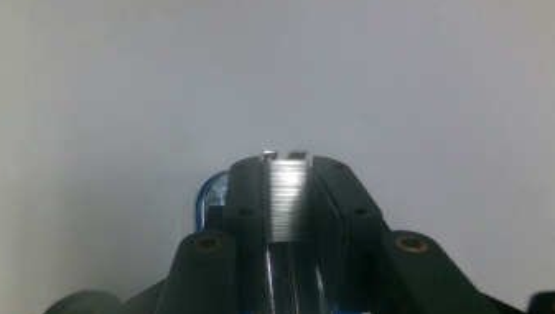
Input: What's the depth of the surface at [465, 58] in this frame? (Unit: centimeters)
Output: 19.1
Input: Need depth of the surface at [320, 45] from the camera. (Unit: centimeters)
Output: 18.1
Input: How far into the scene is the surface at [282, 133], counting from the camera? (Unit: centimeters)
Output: 15.8
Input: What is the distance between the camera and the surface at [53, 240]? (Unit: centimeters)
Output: 12.7
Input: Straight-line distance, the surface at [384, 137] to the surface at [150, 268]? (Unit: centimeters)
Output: 11.4
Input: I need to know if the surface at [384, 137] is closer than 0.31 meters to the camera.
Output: yes
